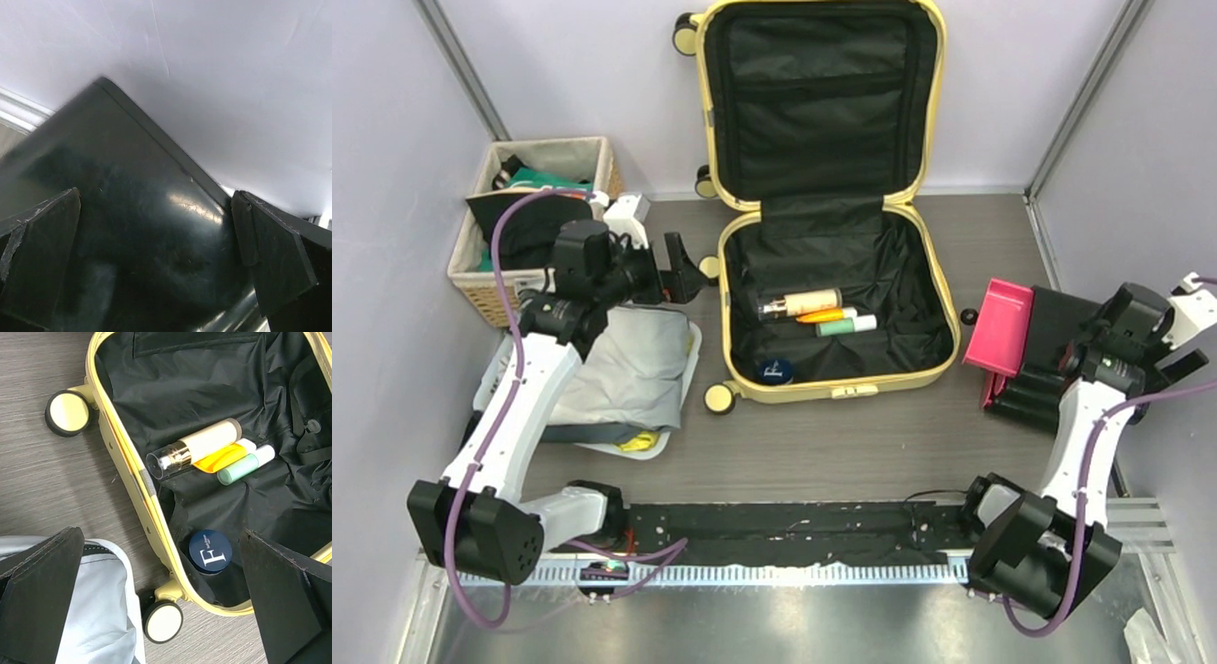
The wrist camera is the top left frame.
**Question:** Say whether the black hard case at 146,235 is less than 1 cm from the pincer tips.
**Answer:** no

